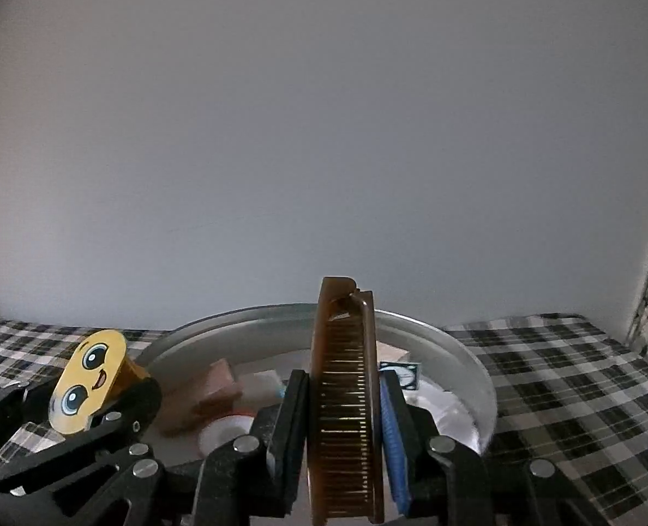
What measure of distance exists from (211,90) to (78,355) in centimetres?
34.9

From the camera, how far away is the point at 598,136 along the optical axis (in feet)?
1.215

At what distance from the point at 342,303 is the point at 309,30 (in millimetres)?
370

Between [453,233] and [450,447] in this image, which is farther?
[453,233]

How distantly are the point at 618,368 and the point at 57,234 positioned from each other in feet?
2.672

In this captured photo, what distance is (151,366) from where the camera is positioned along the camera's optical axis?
0.779 ft

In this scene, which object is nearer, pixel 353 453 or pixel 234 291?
pixel 353 453

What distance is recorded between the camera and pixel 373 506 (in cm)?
8.3

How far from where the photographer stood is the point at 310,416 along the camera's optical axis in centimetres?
10.2

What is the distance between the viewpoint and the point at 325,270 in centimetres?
41.9

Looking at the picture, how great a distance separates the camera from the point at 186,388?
0.241 meters

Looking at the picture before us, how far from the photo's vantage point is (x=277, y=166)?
388mm

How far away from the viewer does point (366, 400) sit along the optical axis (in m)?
0.105

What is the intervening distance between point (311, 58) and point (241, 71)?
0.085m

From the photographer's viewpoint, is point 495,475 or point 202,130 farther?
point 202,130

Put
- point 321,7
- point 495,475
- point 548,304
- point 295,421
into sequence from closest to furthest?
point 495,475, point 295,421, point 321,7, point 548,304

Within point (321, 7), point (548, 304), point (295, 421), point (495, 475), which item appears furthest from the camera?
point (548, 304)

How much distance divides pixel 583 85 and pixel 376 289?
18.34 inches

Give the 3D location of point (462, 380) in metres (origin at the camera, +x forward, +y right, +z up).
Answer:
(0.239, 0.111, -0.093)

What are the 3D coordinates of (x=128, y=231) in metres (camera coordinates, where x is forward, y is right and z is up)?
(0.404, -0.269, 0.049)

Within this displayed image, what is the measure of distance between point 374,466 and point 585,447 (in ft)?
0.769

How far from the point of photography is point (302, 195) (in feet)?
1.303

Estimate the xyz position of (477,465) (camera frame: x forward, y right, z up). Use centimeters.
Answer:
(6.2, 3.6, -4.7)
